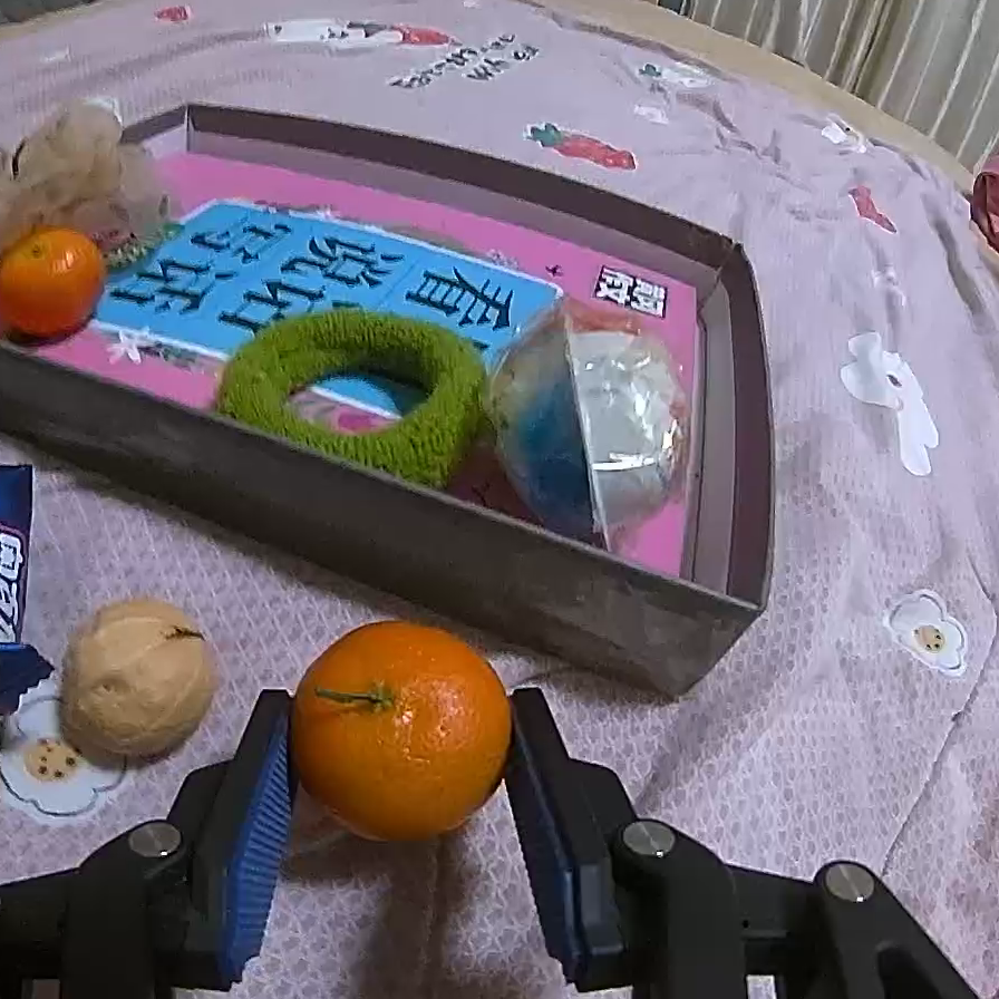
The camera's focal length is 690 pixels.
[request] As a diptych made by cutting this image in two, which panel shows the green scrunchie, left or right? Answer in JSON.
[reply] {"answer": "left"}
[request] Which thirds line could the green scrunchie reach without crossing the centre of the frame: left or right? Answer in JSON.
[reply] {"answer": "left"}
